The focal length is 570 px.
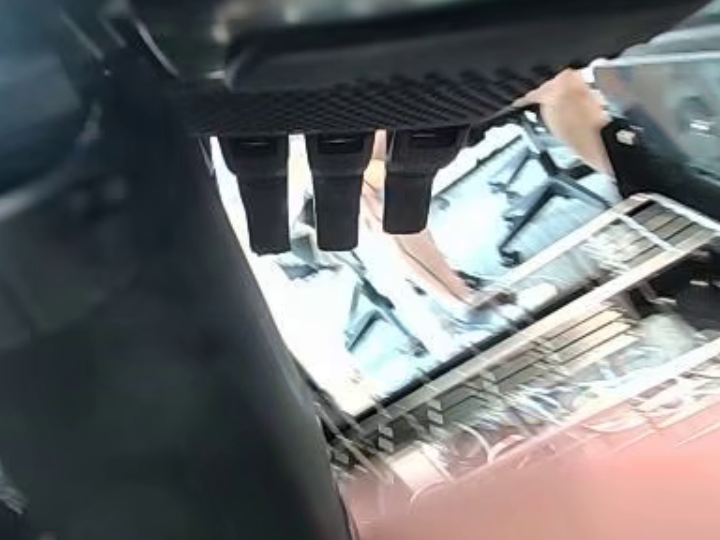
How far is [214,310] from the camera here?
5.5 cm

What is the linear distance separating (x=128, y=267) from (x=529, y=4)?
0.041 m

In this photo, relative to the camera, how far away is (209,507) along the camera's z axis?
0.198 ft

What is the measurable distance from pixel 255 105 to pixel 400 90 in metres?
0.017

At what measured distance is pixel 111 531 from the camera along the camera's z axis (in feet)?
0.193

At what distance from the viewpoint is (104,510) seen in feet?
0.189

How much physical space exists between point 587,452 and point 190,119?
0.445 ft

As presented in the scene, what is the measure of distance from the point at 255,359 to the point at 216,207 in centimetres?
1.7

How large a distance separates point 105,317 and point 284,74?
2.8cm

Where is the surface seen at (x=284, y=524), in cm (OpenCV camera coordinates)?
(-0.9, 3.1, 6.5)

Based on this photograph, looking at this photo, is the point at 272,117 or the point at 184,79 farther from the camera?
the point at 272,117

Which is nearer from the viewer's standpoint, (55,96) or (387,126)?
(55,96)

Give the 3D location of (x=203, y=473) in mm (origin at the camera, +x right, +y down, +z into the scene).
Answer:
(-17, 22, 59)

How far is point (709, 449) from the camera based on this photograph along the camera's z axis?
14.4cm

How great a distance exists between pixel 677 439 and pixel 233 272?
0.137 metres

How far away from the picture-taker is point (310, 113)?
0.072m

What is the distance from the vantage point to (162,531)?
6.0 cm

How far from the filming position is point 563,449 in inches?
6.18

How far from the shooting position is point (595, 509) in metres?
0.140

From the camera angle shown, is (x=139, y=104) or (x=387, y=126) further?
(x=387, y=126)

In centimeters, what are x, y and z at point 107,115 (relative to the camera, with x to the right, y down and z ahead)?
(-2.1, -1.3, 4.7)
